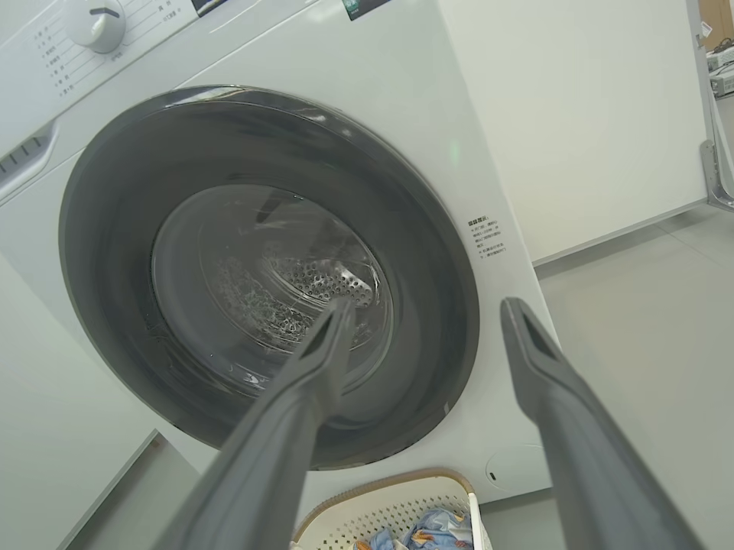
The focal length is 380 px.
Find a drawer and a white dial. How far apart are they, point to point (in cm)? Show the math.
Drawer: at (8, 164), depth ≈ 41.2 cm
White dial: at (96, 24), depth ≈ 32.6 cm
Difference in the image plane ≈ 20.4 cm
Depth difference = 41.2 - 32.6 = 8.6 cm
Distance = √(difference in the image plane² + depth difference²) = √(20.4² + 8.6²) = 22.1 cm
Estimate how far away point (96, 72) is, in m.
0.358
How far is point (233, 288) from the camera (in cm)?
47.3
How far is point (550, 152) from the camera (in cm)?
95.3
